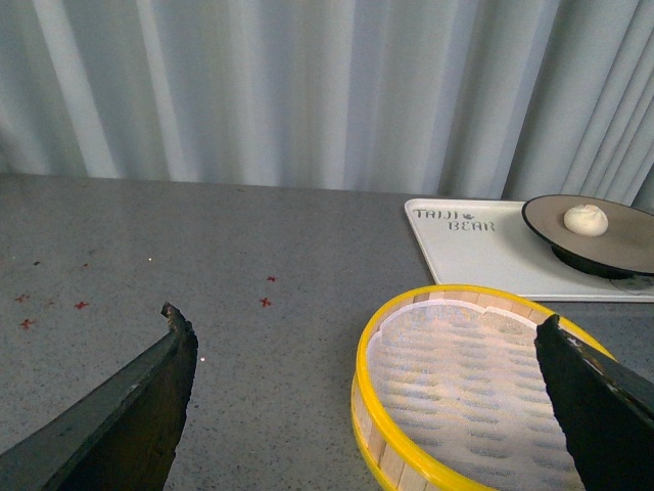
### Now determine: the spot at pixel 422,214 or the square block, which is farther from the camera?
not found

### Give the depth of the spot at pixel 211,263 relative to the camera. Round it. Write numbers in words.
fifty-five centimetres

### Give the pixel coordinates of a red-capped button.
can't see any red-capped button

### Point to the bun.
586,218

